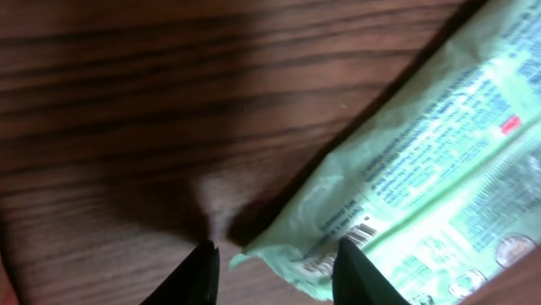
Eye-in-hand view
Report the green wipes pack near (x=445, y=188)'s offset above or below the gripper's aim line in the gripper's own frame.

2.0 cm up

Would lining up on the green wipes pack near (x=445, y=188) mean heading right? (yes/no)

yes

